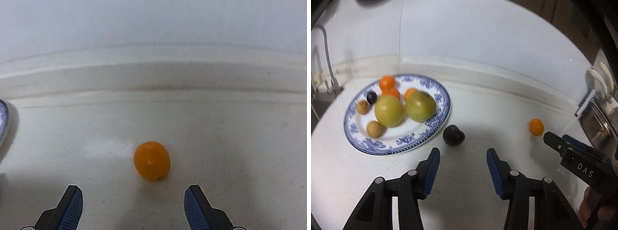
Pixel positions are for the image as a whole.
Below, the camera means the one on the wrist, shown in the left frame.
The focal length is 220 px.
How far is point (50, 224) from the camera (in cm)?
8.1
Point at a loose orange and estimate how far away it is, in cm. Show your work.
Pixel: (152, 160)
Endpoints: (145, 142), (158, 181)
Apparent span = sqrt((158 - 145)^2 + (181 - 142)^2) = 41 px
Physical span ≈ 3.6 cm
Distance = focal length * physical span / apparent span = 220 * 3.6 / 41 = 19.3 cm
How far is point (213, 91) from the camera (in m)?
0.295
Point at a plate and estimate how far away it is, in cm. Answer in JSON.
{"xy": [1, 120], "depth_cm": 27.3}
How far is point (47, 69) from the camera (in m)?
0.299
